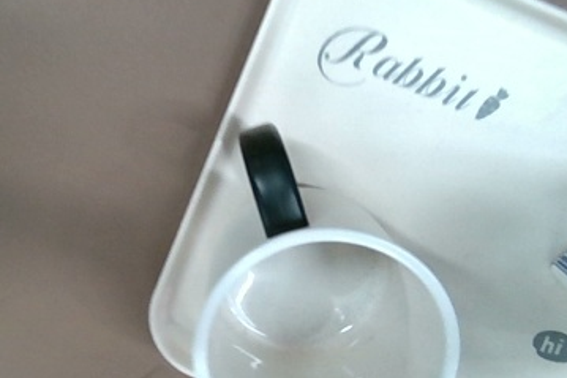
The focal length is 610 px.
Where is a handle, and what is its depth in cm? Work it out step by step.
Position in the image: (267, 163)
Edges: (256, 126), (287, 229)
Size in the image = √((287 − 256)² + (229 − 126)²) = 108 px
Actual size ≈ 4.1 cm
Distance from the camera = focal length × actual size ÷ size in the image = 610 × 4.1 ÷ 108 = 23.2 cm
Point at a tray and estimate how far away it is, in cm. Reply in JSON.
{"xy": [488, 119], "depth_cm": 28.0}
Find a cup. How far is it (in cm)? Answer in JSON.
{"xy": [326, 325], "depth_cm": 30.8}
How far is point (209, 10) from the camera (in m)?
0.27
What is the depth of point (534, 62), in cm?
27.3
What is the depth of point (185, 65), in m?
0.28
